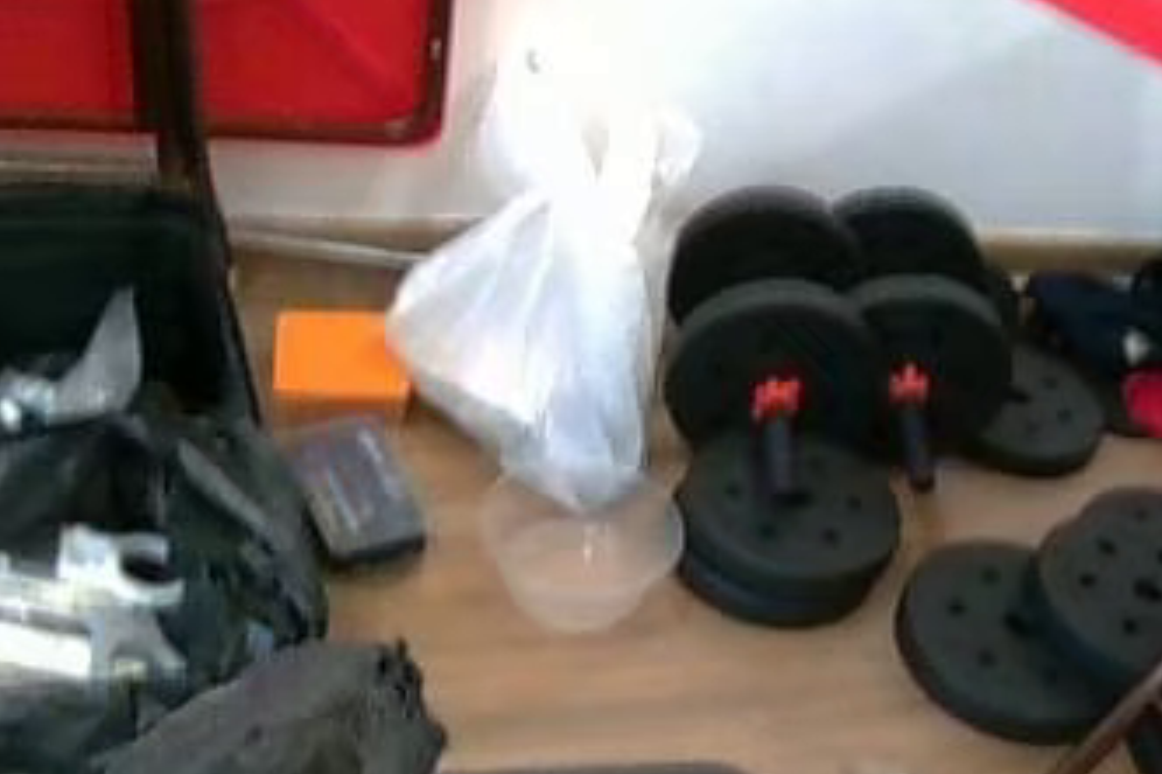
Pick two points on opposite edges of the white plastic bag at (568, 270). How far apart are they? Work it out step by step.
Actual span: about 33.4 cm
Endpoints: (491, 446), (643, 103)
Apparent span = sqrt((643 - 491)^2 + (446 - 103)^2) = 375 px
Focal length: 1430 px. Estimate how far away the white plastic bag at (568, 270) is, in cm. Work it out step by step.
Depth = focal length * actual span / apparent span = 1430 * 33.4 / 375 = 127.4 cm
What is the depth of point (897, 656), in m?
1.220
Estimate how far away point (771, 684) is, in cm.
117.1
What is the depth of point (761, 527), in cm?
121.6
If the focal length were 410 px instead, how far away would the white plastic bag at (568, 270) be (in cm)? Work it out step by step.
Depth = focal length * actual span / apparent span = 410 * 33.4 / 375 = 36.5 cm
